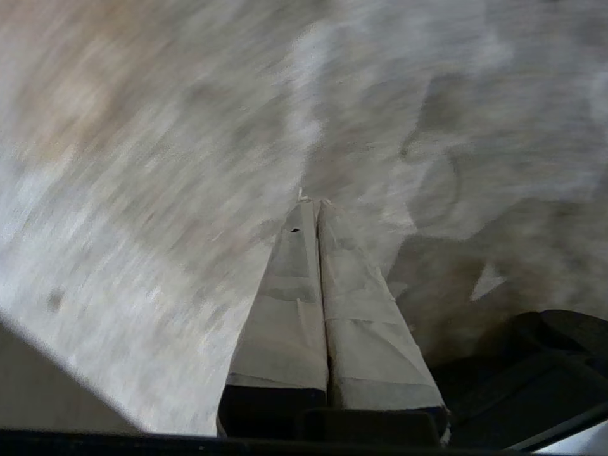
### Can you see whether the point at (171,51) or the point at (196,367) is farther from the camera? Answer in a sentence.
I think the point at (196,367).

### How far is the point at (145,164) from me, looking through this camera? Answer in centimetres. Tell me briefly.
Depth: 47.3 centimetres.

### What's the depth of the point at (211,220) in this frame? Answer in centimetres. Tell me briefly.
Approximately 48.9 centimetres.

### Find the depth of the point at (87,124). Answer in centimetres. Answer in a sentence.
That's 45.9 centimetres.

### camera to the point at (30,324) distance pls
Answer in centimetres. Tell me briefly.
About 50.8 centimetres.

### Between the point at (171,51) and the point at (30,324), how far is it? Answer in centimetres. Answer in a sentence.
I'd say 38.9 centimetres.

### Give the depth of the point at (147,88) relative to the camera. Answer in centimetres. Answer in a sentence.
It's about 44.6 centimetres away.

